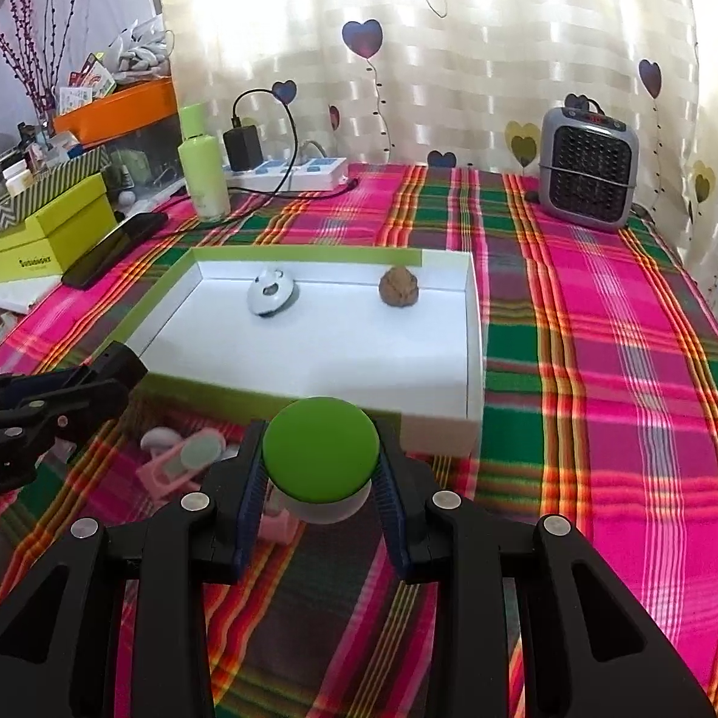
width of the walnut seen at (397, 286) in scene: 2.7 centimetres
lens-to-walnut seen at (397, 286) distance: 25.6 centimetres
